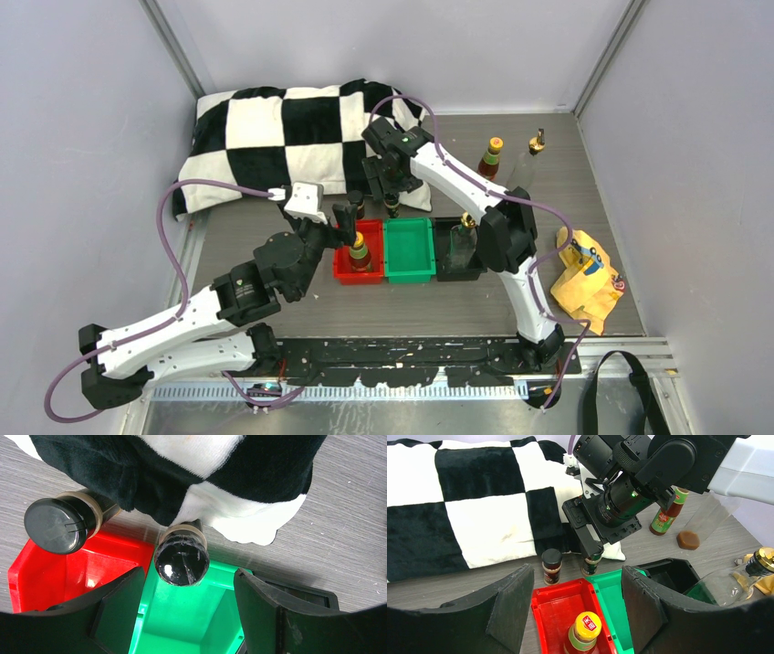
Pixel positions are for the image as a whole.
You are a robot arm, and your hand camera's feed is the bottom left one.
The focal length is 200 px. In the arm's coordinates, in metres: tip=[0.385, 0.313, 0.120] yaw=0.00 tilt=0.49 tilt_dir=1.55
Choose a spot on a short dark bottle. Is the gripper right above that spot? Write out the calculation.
Short dark bottle: pixel (181, 560)
Spot straight below the gripper: (187, 570)
Gap right in the picture ≈ -0.004 m
Gap up in the picture ≈ 0.010 m
Picture right, in the arm's axes = (cos(yaw), sin(yaw)) = (cos(0.00), sin(0.00)) = (1.000, 0.000)
Picture up, in the arm's axes = (-sin(yaw), cos(yaw)) = (0.000, 1.000)
Move = gap right × picture right + gap up × picture up = -0.004 × (1.000, 0.000) + 0.010 × (0.000, 1.000) = (-0.004, 0.010) m
New position = tip + move = (0.385, 0.313) + (-0.004, 0.010) = (0.381, 0.323) m
Length of the move = √((-0.004)² + 0.010²) = 0.011 m
Lined up (within 0.02 m)? 0.011 < 0.02, so yes
